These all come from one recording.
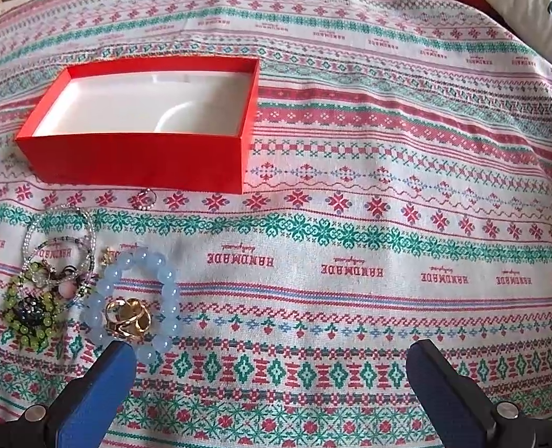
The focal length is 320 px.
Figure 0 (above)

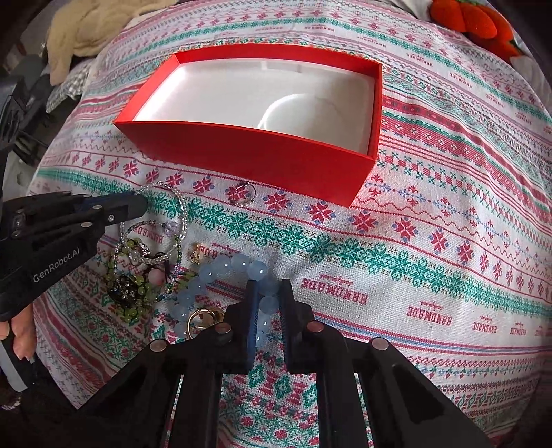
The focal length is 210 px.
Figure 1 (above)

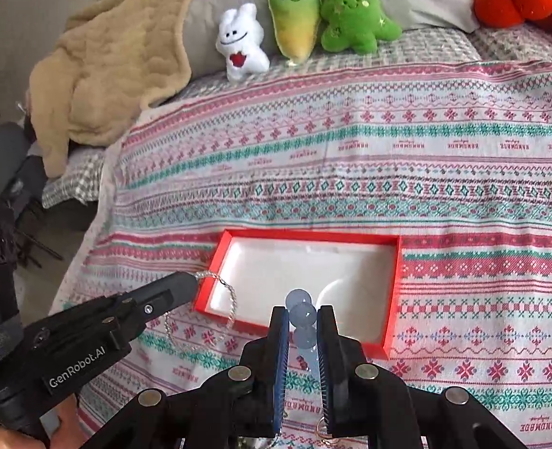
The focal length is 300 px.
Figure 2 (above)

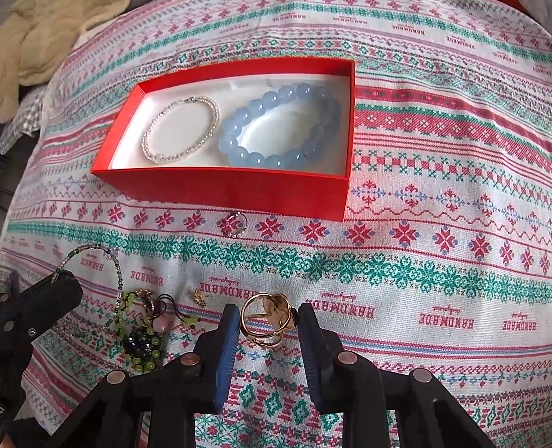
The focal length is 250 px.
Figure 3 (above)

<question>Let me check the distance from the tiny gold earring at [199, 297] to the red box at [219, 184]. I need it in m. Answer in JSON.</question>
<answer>{"answer_m": 0.075}</answer>
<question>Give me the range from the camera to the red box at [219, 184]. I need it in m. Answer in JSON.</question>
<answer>{"answer_m": 0.140}</answer>
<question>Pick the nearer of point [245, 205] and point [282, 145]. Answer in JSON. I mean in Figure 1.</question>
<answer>{"answer": "point [282, 145]"}</answer>
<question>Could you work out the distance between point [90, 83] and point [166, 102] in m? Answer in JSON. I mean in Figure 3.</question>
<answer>{"answer_m": 0.352}</answer>
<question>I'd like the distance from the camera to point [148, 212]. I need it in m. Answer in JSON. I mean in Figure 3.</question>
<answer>{"answer_m": 0.193}</answer>
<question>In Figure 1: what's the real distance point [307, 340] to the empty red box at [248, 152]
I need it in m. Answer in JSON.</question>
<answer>{"answer_m": 0.096}</answer>
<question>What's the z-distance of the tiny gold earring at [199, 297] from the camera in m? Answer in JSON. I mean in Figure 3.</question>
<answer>{"answer_m": 0.156}</answer>
